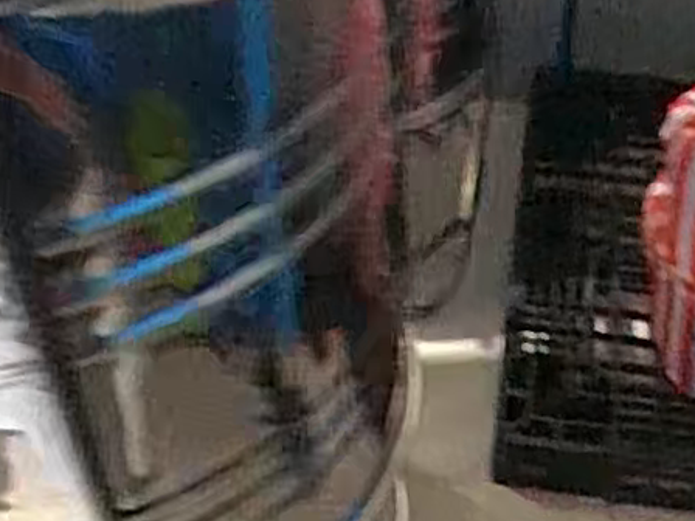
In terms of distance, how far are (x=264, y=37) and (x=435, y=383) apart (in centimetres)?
114.7

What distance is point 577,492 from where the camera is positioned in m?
1.666

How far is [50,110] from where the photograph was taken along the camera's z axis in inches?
31.01

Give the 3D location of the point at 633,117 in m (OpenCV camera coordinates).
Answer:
(0.580, -0.291, 2.023)

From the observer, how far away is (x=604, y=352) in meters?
1.747

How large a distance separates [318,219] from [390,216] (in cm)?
105.4

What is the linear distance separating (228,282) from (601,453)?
44.16 inches

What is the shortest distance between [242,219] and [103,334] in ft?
0.401

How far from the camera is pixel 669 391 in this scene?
1.692 metres

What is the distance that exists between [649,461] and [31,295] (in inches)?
49.23

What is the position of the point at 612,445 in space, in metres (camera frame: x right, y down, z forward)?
(0.444, 0.311, 1.683)

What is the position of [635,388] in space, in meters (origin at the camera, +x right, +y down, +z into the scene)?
(0.491, 0.218, 1.707)

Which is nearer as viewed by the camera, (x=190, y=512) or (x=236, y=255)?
(x=236, y=255)

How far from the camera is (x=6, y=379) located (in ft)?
2.311

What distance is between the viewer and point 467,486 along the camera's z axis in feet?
5.437

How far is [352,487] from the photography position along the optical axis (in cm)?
107.2

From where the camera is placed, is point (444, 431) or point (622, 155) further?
point (622, 155)

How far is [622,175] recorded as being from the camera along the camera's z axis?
83.26 inches

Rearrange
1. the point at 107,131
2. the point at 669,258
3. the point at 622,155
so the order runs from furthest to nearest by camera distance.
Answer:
1. the point at 622,155
2. the point at 669,258
3. the point at 107,131

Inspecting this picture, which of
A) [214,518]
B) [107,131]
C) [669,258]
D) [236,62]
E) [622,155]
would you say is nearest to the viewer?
[236,62]

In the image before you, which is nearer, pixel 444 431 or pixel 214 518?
pixel 214 518

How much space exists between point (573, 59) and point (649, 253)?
1.488 ft

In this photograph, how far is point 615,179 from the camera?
212.6 cm
